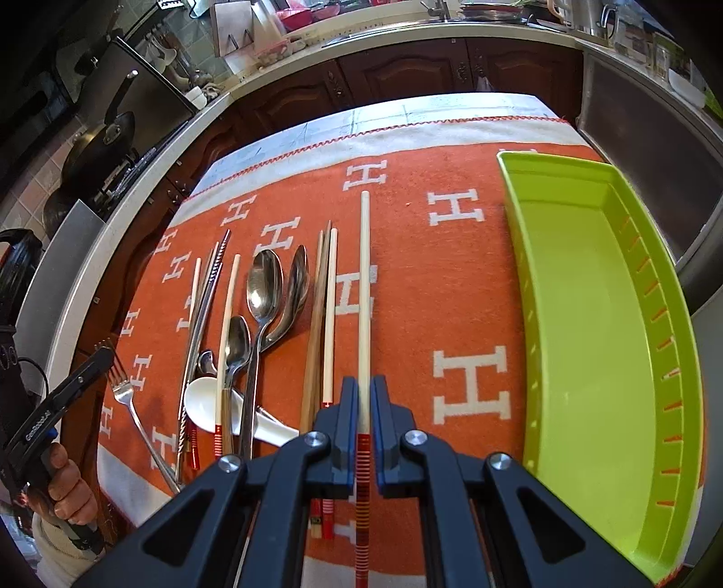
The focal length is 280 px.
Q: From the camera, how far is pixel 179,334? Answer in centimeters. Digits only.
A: 24.7
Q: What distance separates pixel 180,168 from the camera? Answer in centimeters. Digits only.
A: 48.5
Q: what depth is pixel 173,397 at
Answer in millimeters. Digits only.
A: 211
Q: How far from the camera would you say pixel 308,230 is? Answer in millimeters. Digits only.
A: 252
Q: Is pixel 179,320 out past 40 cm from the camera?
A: nope
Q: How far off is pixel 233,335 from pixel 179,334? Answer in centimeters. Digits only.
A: 10.4
